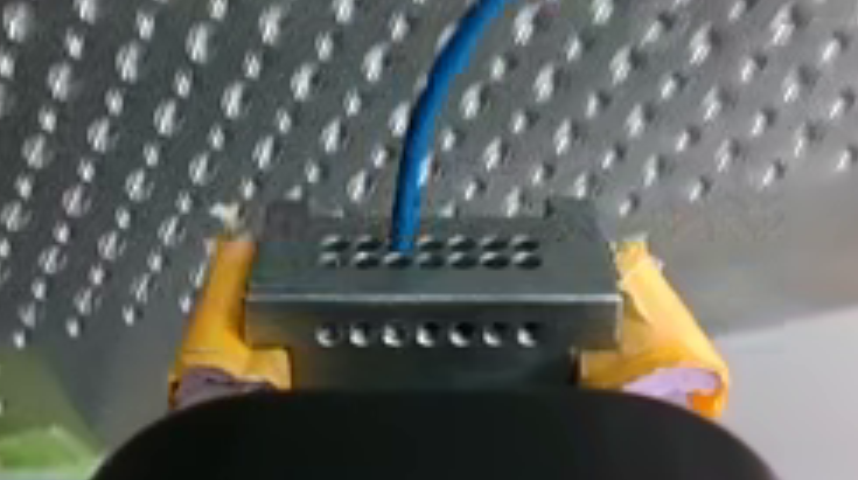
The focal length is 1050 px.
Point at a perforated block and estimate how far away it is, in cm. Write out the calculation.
Pixel: (436, 275)
Edge pixels: (245, 307), (612, 290)
Size in pixels = sqrt((612 - 245)^2 + (307 - 290)^2) = 367 px
True size ≈ 4.0 cm
Distance from the camera = focal length * true size / size in pixels = 1050 * 4.0 / 367 = 11.4 cm
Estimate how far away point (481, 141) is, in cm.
28.8
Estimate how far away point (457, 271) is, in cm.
11.7
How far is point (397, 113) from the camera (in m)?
0.284
